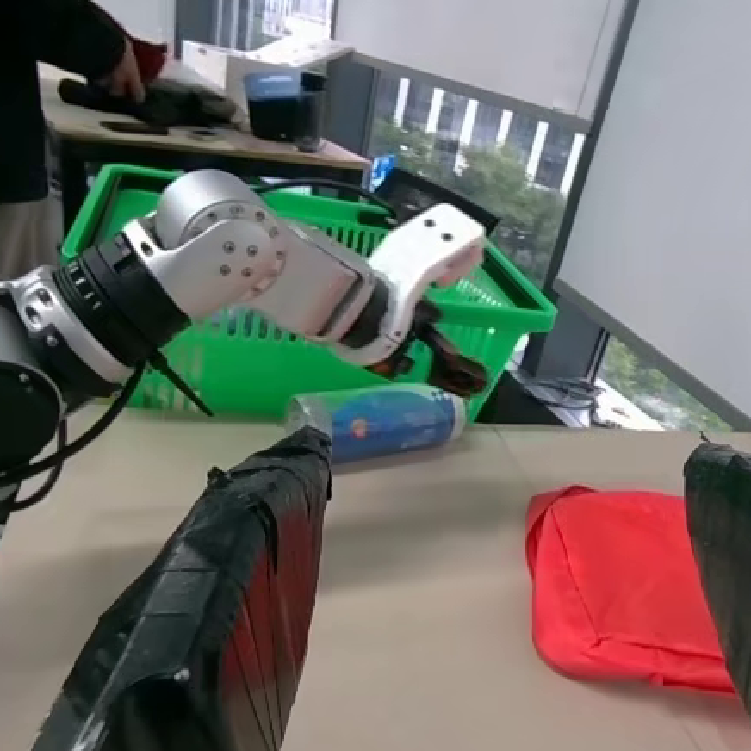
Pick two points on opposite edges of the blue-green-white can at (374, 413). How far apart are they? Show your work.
Actual span ≈ 5.6 cm
Endpoints: (372, 388), (379, 456)
Span in pixels = sqrt((379 - 372)^2 + (456 - 388)^2) = 68 px
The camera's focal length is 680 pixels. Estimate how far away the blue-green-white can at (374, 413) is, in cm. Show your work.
Distance from the camera = focal length * actual span / span in pixels = 680 * 5.6 / 68 = 56.0 cm
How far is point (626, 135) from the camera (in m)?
1.049
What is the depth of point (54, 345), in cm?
31.6
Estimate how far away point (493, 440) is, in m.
0.626
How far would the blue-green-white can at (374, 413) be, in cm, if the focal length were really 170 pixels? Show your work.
Distance from the camera = focal length * actual span / span in pixels = 170 * 5.6 / 68 = 14.0 cm
